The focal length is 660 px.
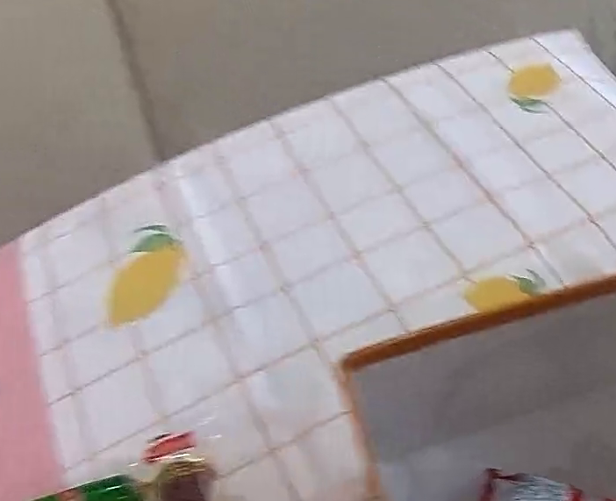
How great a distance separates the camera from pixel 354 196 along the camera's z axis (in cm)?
44.1

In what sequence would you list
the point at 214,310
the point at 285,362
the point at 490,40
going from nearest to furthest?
the point at 285,362 < the point at 214,310 < the point at 490,40

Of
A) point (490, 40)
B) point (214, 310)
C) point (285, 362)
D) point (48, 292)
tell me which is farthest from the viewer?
point (490, 40)

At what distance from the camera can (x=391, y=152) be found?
0.464m

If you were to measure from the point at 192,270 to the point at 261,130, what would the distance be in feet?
0.449

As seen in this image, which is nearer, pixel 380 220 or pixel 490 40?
pixel 380 220

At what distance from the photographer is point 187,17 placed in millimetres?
640

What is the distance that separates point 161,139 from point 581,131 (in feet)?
1.103

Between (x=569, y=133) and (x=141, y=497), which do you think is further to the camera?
(x=569, y=133)

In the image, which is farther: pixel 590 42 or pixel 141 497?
pixel 590 42

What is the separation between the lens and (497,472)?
0.939ft

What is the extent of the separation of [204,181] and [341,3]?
0.802 ft

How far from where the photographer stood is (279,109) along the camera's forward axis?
525 millimetres

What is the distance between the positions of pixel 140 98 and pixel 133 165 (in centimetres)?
9.4

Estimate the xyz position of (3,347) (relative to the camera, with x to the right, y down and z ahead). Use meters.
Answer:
(-0.212, 0.056, 0.412)

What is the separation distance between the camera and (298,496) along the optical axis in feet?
1.034

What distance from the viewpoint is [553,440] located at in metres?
0.306

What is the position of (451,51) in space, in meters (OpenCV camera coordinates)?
(0.117, -0.177, 0.547)

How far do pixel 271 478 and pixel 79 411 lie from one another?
13.1cm

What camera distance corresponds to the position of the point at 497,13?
1.884 feet

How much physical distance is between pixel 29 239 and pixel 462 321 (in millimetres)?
367

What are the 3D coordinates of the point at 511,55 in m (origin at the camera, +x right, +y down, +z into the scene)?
(0.165, -0.172, 0.527)

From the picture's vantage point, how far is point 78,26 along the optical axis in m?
0.681
